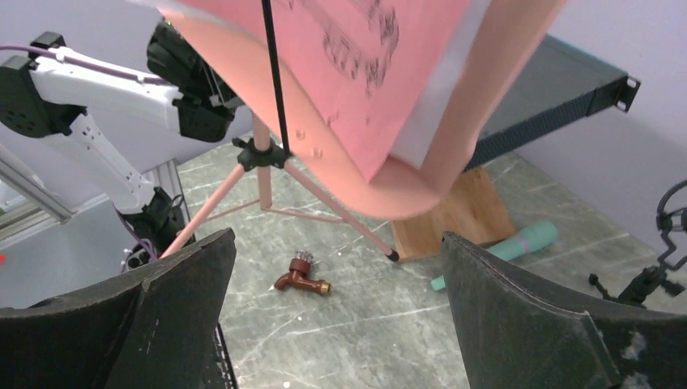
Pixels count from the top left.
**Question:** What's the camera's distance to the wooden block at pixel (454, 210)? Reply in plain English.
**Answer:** I'd say 69.8 cm.

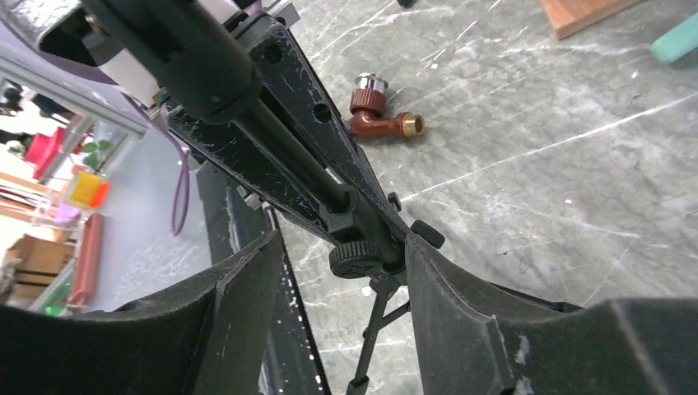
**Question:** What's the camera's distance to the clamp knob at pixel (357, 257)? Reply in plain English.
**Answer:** I'd say 13.9 cm.

